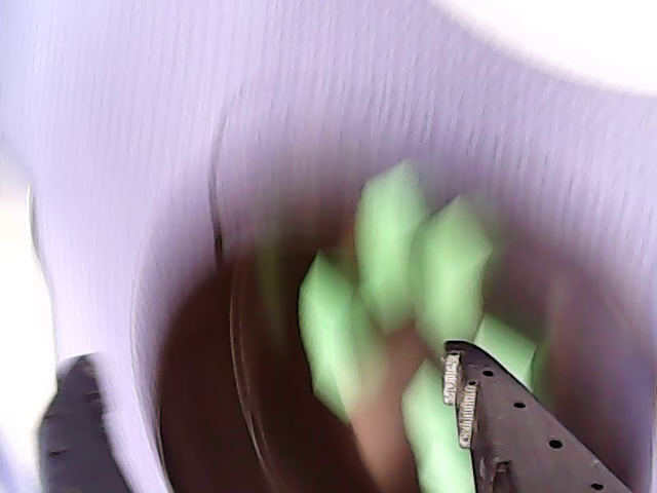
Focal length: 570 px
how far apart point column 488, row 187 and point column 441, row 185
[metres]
0.018 metres

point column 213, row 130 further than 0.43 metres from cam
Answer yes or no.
No

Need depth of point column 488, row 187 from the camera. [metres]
0.204 metres

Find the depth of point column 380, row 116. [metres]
0.213 metres

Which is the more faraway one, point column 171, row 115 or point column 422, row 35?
Point column 171, row 115

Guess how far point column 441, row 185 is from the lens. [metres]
0.211 metres

